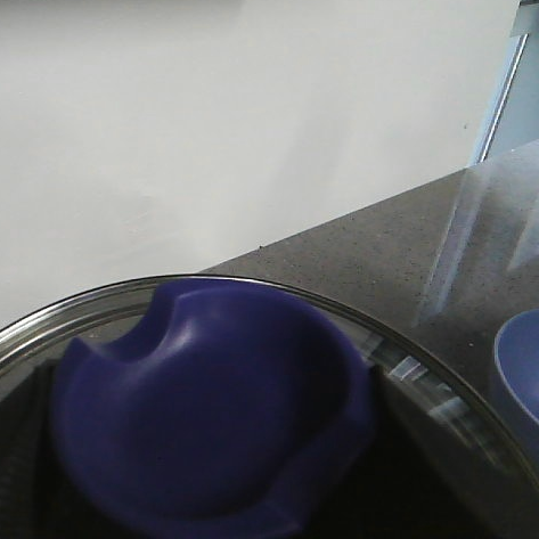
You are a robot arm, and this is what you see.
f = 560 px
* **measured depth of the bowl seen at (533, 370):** 0.415 meters.
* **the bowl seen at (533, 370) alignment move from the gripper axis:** 0.240 meters to the right and 0.161 meters down.
